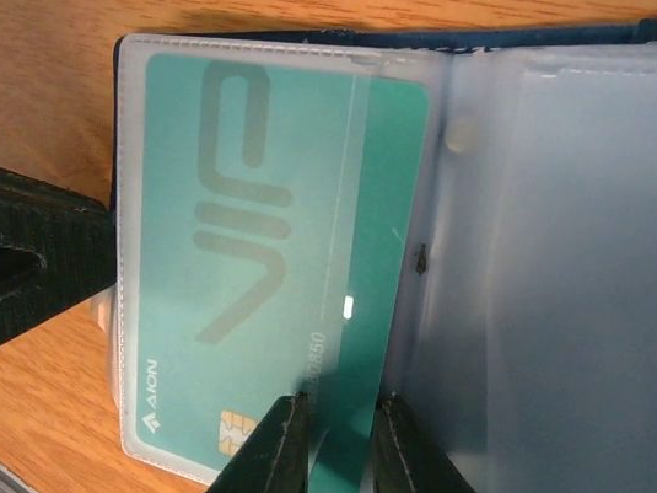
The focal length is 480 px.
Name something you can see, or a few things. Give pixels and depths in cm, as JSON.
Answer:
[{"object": "teal card", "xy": [280, 242], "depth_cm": 8.9}]

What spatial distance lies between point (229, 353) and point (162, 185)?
36mm

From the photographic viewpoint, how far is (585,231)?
74 millimetres

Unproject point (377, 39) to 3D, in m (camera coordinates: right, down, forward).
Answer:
(0.009, -0.038, 0.088)

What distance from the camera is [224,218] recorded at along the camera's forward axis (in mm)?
92

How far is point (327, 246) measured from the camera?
0.085 metres

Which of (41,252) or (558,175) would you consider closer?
(558,175)

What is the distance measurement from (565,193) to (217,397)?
0.255ft

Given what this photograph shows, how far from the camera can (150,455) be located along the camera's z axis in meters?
0.113

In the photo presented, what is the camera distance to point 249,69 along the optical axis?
84 mm

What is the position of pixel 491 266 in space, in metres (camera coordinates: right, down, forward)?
(0.027, 0.003, 0.081)

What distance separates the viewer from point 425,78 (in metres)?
0.076

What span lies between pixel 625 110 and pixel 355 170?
0.041m

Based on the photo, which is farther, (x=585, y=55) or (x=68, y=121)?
(x=68, y=121)

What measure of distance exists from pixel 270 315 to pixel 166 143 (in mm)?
39

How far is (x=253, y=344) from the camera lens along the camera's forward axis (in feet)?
0.314

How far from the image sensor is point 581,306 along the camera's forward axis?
7.6 cm

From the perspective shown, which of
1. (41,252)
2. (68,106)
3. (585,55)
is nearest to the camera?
(585,55)
